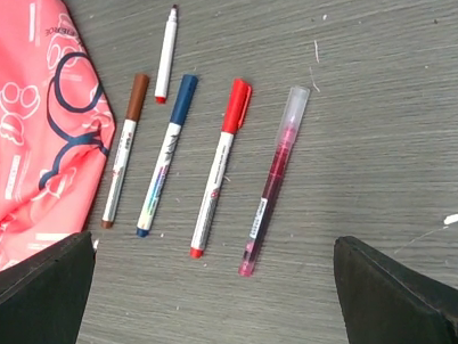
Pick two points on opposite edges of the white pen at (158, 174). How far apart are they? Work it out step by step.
Real size ≈ 14.1 cm
Opposite edges: (139, 236), (191, 76)
Apparent size = √((191 − 139)² + (236 − 76)²) = 168 px
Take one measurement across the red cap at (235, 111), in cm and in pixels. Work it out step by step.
Real size ≈ 3.9 cm
Opposite edges: (230, 132), (244, 81)
Apparent size = √((244 − 230)² + (132 − 81)²) = 53 px
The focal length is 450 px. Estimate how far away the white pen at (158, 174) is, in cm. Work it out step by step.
Depth = focal length × real size / apparent size = 450 × 14.1 / 168 = 37.8 cm
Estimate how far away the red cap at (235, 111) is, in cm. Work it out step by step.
Depth = focal length × real size / apparent size = 450 × 3.9 / 53 = 33.1 cm
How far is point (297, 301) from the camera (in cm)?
31.0
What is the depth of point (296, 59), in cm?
32.6
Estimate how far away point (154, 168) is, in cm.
38.9
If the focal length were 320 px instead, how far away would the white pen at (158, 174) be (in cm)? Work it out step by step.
Depth = focal length × real size / apparent size = 320 × 14.1 / 168 = 26.9 cm
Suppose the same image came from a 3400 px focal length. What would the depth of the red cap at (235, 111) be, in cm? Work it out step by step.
Depth = focal length × real size / apparent size = 3400 × 3.9 / 53 = 250.2 cm
